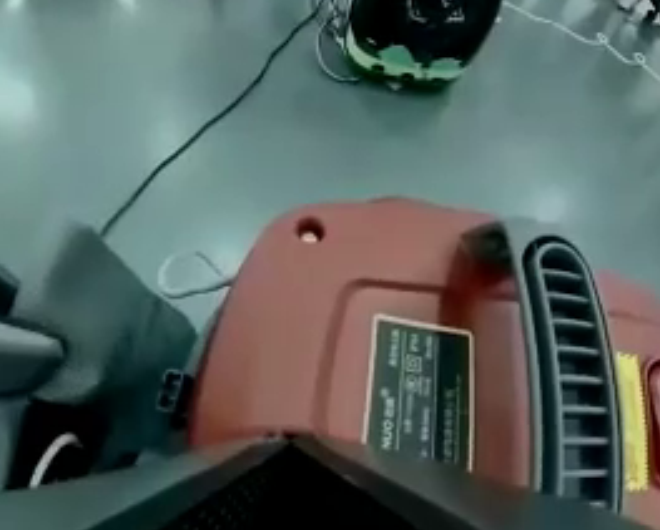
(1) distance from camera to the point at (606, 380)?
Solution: Around 96 millimeters
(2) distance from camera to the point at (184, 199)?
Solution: Around 647 millimeters
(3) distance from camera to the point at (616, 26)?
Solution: Around 1394 millimeters
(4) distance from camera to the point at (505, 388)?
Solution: Around 132 millimeters
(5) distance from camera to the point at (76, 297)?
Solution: Around 157 millimeters
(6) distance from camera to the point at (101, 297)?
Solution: Around 173 millimeters
